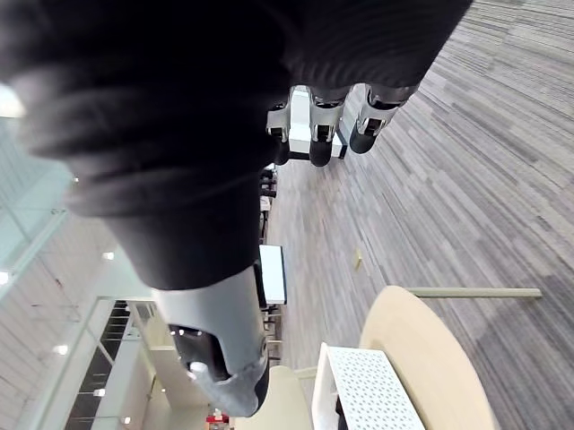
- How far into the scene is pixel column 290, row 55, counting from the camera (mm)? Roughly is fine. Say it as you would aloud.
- Fifty-eight millimetres
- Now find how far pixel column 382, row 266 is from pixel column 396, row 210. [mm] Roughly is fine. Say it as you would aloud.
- Three hundred six millimetres
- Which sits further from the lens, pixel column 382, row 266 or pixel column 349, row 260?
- Pixel column 349, row 260
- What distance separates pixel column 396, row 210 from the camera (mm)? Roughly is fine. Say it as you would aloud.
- One thousand three hundred forty-two millimetres
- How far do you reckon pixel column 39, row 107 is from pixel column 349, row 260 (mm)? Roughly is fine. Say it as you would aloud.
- One thousand nine hundred eleven millimetres
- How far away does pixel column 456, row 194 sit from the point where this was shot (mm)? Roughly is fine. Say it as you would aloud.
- Nine hundred seventy-two millimetres
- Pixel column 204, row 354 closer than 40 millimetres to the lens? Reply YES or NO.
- NO
